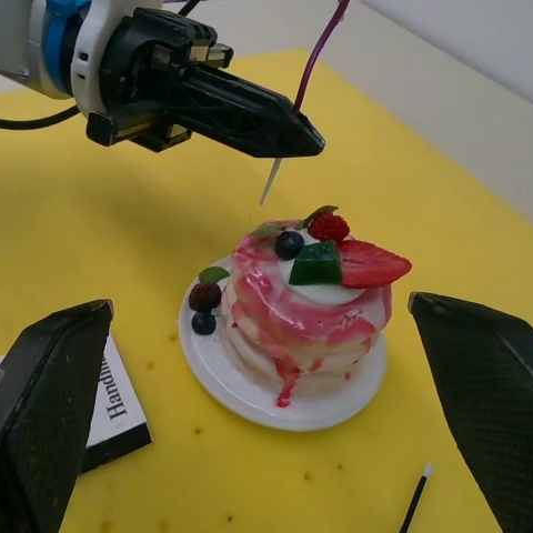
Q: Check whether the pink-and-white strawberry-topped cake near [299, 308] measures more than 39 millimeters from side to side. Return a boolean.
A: true
